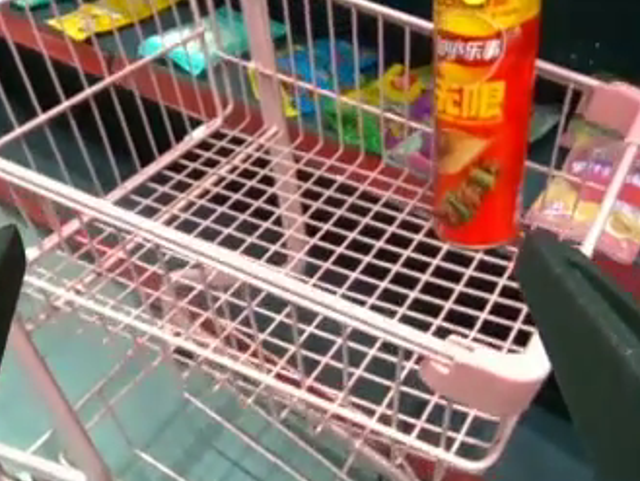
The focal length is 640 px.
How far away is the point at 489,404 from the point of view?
0.965 ft

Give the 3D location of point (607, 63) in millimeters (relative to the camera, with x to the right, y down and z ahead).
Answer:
(365, -225, 889)

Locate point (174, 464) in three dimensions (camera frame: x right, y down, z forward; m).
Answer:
(-0.229, 0.354, 0.955)

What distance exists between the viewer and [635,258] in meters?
0.682

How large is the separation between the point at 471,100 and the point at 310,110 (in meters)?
0.435

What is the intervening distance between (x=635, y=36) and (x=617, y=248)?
12.76 inches

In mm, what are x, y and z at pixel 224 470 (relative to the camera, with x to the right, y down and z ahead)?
(-147, 358, 952)

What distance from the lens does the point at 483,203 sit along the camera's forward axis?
500 mm

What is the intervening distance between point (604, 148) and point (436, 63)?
385mm

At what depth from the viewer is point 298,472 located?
37.48 inches

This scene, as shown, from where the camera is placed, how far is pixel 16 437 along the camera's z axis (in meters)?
0.957

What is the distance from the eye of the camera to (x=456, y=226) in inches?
20.45

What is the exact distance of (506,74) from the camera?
0.443 m

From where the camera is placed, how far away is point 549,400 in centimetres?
99.4

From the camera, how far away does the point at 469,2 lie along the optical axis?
0.423m
